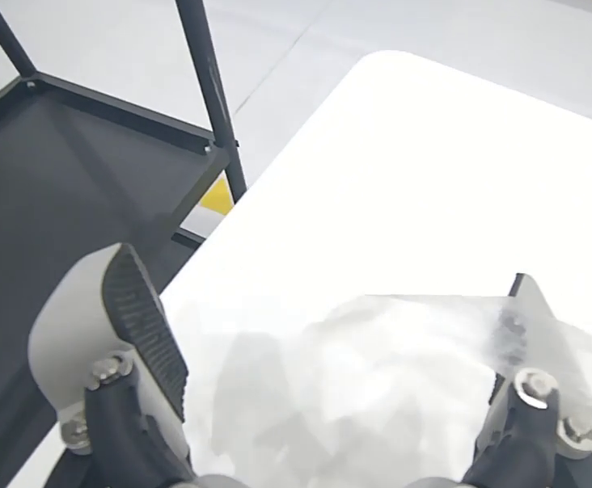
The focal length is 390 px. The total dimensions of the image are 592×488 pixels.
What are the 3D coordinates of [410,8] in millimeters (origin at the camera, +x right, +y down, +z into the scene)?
(418, -869, 1402)

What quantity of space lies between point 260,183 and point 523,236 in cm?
14.8

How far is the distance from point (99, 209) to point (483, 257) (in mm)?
458

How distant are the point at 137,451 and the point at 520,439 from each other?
6.9cm

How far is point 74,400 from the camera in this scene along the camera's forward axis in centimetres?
8.6

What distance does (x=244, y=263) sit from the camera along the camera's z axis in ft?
0.649

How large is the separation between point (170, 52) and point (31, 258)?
39.18 inches

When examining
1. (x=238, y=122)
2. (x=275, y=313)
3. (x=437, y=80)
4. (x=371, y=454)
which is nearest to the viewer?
(x=371, y=454)

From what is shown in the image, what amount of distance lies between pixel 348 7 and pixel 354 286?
1.508 metres

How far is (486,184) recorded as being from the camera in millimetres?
219

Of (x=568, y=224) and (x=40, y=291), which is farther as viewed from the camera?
(x=40, y=291)

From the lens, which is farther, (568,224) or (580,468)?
(568,224)

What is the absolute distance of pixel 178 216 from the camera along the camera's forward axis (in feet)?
1.602

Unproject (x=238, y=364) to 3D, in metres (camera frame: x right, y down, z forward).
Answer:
(-0.026, 0.055, 0.174)

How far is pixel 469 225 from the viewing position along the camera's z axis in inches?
8.10

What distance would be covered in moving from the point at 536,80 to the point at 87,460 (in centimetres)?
150.5

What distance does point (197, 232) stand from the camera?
0.888 metres

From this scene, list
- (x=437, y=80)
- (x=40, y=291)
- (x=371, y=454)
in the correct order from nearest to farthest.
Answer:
(x=371, y=454) → (x=437, y=80) → (x=40, y=291)

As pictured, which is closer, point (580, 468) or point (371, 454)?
point (580, 468)

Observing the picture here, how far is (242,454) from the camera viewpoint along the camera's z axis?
14.6cm

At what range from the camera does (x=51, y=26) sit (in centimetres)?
129.1

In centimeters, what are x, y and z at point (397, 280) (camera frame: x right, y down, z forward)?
(5.1, 1.8, 19.1)

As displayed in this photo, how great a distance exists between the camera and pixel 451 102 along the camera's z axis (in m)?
0.256
